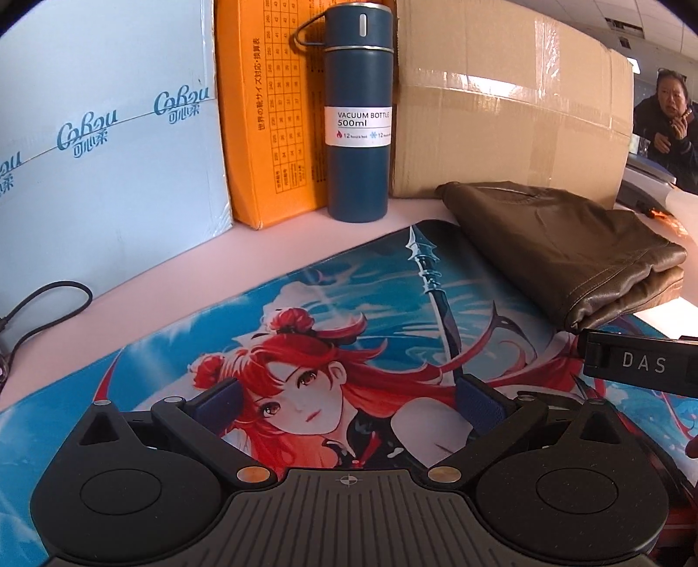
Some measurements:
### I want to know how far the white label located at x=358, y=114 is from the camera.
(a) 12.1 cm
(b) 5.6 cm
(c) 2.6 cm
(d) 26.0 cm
(d)

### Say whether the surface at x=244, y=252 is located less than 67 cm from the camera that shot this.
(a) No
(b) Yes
(b)

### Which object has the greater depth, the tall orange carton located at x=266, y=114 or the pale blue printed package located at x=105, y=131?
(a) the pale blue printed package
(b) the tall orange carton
(b)

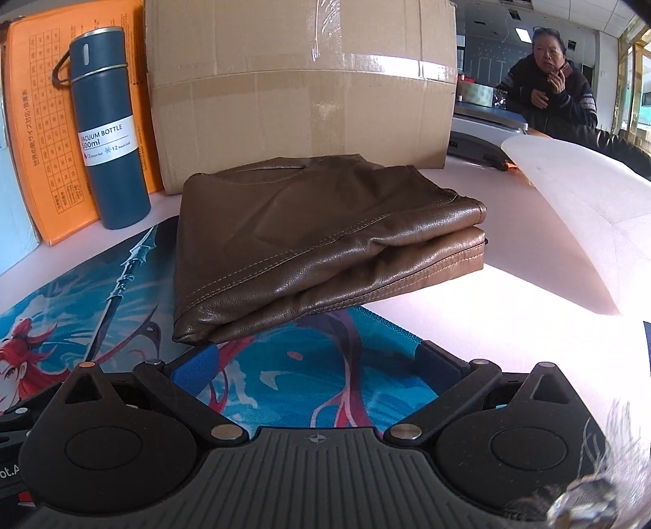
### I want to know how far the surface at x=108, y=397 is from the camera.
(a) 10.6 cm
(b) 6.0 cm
(b)

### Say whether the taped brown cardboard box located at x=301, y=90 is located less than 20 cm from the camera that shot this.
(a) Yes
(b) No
(b)

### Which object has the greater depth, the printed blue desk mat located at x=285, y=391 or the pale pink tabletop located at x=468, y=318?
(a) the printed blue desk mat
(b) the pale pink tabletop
(b)

